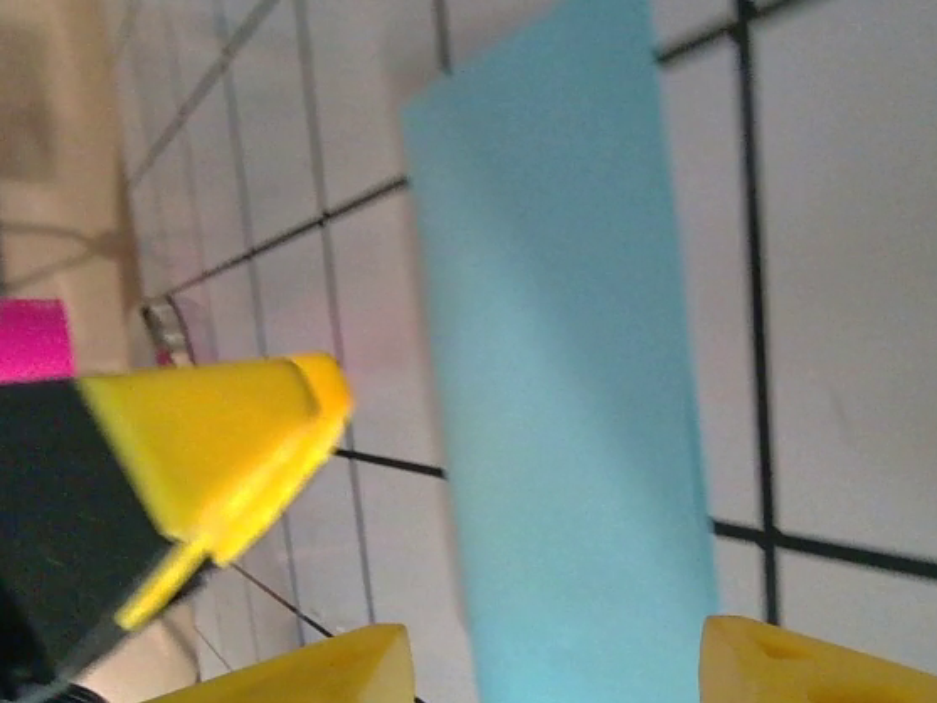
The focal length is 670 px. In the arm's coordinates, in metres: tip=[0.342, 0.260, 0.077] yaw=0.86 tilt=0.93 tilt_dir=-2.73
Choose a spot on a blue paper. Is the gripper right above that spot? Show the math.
Blue paper: at (535, 150)
Where the gripper would land: (792, 557)
Error right in the picture ≈ -0.070 m
Error up in the picture ≈ 0.093 m
Picture right, in the arm's axes = (cos(yaw), sin(yaw)) = (cos(0.86), sin(0.86)) = (0.652, 0.758)
Picture up, in the arm's axes = (-sin(yaw), cos(yaw)) = (-0.758, 0.652)
Move = error right × picture right + error up × picture up = -0.070 × (0.652, 0.758) + 0.093 × (-0.758, 0.652) = (-0.116, 0.008) m
Goal = tip + move = (0.342, 0.260) + (-0.116, 0.008) = (0.226, 0.268) m
Length of the move = √((-0.116)² + 0.008²) = 0.116 m
Lined up (within 0.02 m)? 0.116 ≥ 0.02, so no
